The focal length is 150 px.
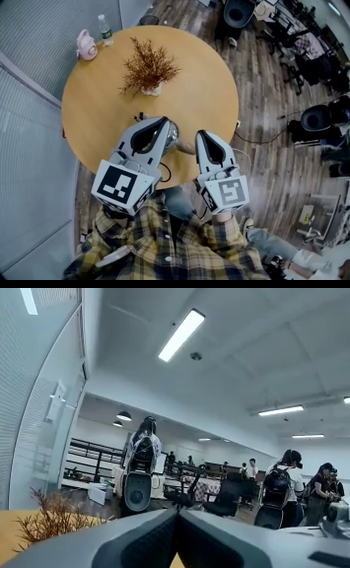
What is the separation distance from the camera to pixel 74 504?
2.09 meters

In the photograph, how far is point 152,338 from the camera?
3.16 m

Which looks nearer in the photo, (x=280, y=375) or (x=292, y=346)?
(x=292, y=346)

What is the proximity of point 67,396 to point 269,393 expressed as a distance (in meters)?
5.12

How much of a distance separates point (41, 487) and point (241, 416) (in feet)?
19.52

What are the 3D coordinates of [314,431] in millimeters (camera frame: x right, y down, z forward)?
(5820, 33, 4833)

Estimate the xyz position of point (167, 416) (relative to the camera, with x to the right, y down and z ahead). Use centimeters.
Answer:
(-18.4, -30.6, 397.5)

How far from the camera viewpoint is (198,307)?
2296 mm

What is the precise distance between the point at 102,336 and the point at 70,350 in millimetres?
1549

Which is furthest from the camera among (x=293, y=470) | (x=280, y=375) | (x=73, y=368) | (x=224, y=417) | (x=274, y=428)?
(x=274, y=428)

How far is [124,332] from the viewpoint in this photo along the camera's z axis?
3.01 metres

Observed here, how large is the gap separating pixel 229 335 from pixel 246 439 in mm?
3952

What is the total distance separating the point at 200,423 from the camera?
448.7 centimetres

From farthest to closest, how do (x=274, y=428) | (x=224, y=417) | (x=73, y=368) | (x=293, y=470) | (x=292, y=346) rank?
(x=274, y=428) > (x=224, y=417) > (x=292, y=346) > (x=73, y=368) > (x=293, y=470)

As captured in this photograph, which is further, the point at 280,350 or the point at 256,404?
the point at 256,404

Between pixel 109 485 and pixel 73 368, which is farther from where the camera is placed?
pixel 109 485

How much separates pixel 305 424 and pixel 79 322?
7486 mm

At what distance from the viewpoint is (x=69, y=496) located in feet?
7.58

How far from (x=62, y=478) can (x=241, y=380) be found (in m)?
5.20

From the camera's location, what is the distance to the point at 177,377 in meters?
4.21

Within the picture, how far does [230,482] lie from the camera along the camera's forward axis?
109.36 inches

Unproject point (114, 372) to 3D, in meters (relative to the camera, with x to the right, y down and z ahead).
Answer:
(-1.468, -1.360, 3.379)

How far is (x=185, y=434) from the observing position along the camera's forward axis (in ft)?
18.41
